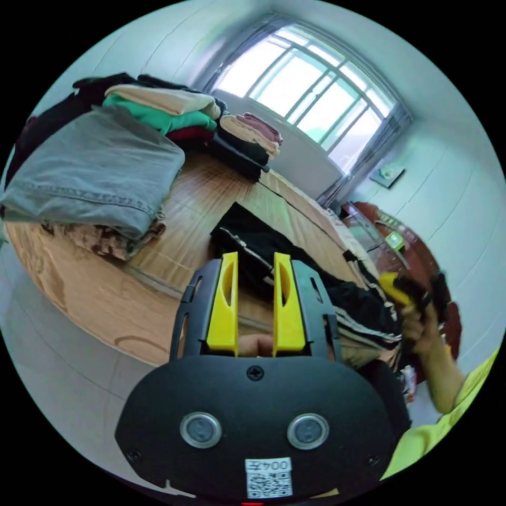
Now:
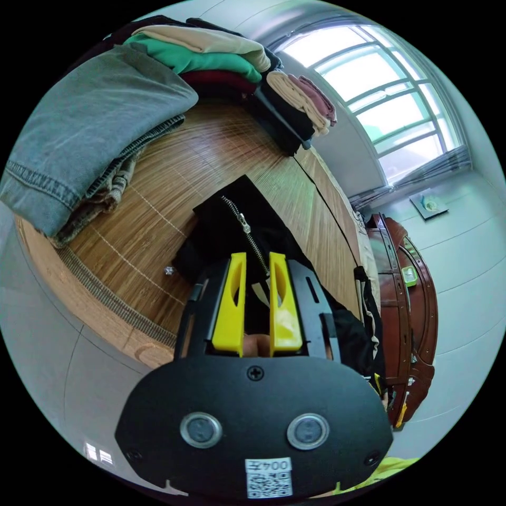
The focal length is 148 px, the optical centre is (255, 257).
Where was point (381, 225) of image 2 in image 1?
[353, 211]
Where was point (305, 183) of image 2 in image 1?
[276, 199]
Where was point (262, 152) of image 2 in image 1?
[236, 184]
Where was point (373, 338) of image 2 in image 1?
[386, 304]
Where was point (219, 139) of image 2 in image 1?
[205, 183]
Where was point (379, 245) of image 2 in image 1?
[359, 230]
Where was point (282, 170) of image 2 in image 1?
[255, 194]
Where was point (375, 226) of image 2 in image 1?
[347, 214]
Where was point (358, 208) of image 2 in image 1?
[327, 205]
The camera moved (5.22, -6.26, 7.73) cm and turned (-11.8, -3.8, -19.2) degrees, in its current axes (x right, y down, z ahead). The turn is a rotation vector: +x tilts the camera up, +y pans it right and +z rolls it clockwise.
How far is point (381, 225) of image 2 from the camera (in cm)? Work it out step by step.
In image 1: (353, 211)
Lens distortion: too large to triangulate
Depth ~ 157.7 cm
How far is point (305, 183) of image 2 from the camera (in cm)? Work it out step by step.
In image 1: (276, 199)
Lens distortion: too large to triangulate
Depth ~ 57.3 cm
